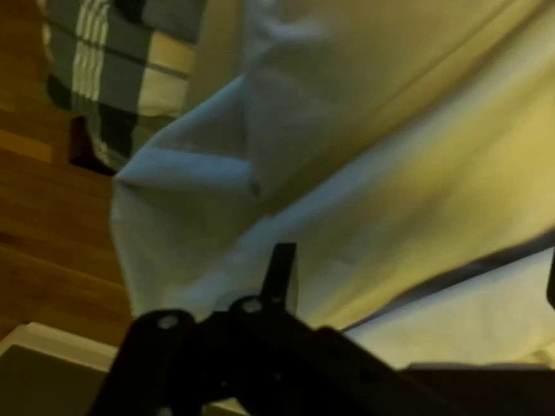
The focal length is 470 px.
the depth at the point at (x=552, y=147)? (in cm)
The camera is 17.5 cm from the point at (x=552, y=147).
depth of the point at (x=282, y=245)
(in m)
About 0.154 m from the camera.
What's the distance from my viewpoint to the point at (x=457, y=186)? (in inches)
Its depth is about 7.1 in.
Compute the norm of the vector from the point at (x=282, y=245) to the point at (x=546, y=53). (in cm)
Best guess: 11.3 cm.
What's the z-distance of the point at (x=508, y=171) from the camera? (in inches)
Depth: 7.0 in.
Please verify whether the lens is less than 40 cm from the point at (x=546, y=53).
yes
